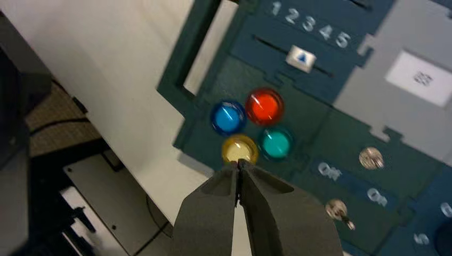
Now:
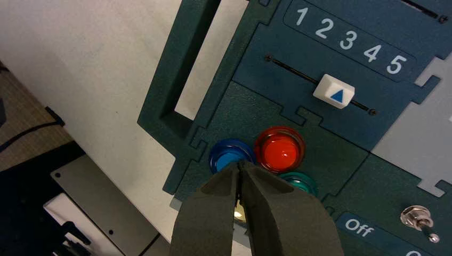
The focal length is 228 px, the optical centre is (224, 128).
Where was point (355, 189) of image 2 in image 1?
[323, 137]
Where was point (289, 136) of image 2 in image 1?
[271, 95]
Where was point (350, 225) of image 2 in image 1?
[321, 168]
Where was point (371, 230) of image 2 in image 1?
[338, 172]
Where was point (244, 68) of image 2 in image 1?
[237, 45]
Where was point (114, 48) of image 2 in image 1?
[136, 47]
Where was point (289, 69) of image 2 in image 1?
[269, 44]
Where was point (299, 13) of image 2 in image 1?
[274, 5]
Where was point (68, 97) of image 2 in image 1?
[93, 88]
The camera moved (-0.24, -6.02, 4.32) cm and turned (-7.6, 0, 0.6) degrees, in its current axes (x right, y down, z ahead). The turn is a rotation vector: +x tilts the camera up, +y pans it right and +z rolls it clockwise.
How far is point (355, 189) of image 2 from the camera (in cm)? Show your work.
In image 1: (323, 137)
Lens distortion: small
Corrected for the turn = (323, 137) rotated by (7.6, 0, -0.6) degrees = (323, 106)
Disparity in y = 106 - 189 = -83 px
Pixels from centre = 106 - 128 = -22 px
Depth = (focal length * move down - pixels from centre * move ahead) / disparity = (228 * (-6.02) - (-22) * 4.32) / (-83) = (-1372.56 - (-95.04)) / (-83) = -1277.52 / (-83) = 15.4 cm
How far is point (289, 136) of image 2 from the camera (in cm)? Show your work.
In image 1: (271, 95)
Lens distortion: small
Corrected for the turn = (271, 95) rotated by (7.6, 0, -0.6) degrees = (272, 63)
Disparity in y = 63 - 136 = -73 px
Pixels from centre = 63 - 128 = -65 px
Depth = (focal length * move down - pixels from centre * move ahead) / disparity = (228 * (-6.02) - (-65) * 4.32) / (-73) = (-1372.56 - (-280.8)) / (-73) = -1091.76 / (-73) = 15.0 cm
